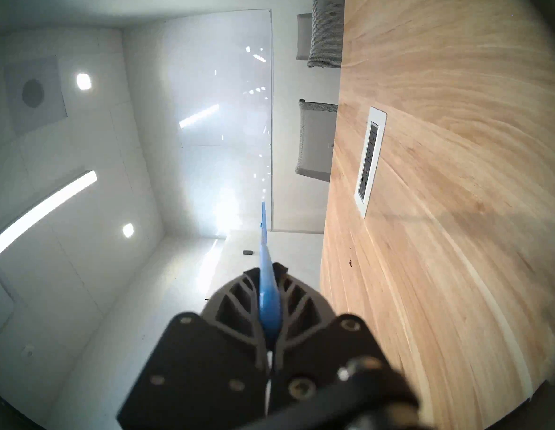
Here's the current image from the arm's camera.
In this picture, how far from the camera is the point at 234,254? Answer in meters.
Around 3.01 metres
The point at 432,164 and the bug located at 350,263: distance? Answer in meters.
Around 0.44 metres
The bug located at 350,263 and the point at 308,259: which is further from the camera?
The point at 308,259
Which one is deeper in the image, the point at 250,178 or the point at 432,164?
The point at 250,178
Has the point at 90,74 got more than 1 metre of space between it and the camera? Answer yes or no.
Yes
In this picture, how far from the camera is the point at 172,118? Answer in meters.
Around 2.78 metres
